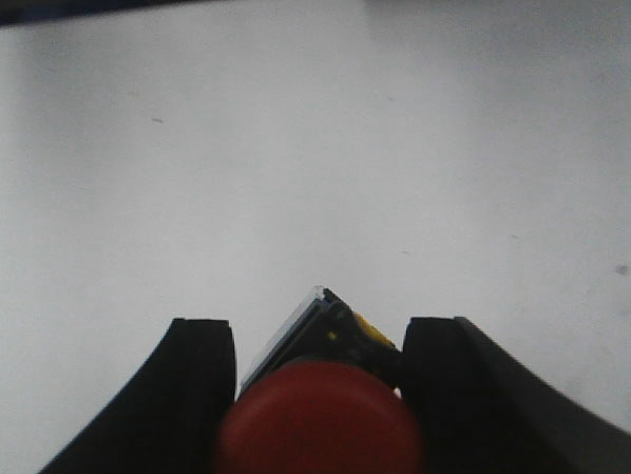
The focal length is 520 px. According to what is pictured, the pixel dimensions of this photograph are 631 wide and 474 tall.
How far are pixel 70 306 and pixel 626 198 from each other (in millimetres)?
299

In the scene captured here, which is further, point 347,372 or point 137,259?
point 137,259

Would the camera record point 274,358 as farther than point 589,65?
No

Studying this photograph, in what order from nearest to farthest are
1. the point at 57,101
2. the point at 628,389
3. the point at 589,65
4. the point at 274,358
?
the point at 274,358
the point at 628,389
the point at 589,65
the point at 57,101

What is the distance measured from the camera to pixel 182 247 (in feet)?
0.940

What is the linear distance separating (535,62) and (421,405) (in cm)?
24.3

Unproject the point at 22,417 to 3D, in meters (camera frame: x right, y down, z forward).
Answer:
(-0.156, 0.096, 0.285)

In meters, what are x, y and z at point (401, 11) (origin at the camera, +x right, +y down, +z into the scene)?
(0.048, -0.128, 0.290)

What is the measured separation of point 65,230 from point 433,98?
0.710 feet

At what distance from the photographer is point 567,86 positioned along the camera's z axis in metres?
0.276

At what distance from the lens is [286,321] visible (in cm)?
27.6

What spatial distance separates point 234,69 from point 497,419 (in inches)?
10.25

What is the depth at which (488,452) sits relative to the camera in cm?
7.4

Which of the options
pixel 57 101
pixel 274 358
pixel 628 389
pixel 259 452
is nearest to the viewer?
pixel 259 452

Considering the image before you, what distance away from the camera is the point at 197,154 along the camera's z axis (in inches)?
11.50

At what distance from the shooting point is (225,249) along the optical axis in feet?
0.932

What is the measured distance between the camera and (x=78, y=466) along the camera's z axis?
0.236 ft

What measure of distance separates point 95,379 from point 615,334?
0.267 m

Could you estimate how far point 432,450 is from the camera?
3.39 inches

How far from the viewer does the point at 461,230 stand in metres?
0.273

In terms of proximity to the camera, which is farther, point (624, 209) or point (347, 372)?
point (624, 209)

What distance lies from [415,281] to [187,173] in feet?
0.454

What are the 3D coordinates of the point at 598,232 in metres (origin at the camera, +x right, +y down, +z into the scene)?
(0.144, -0.002, 0.266)
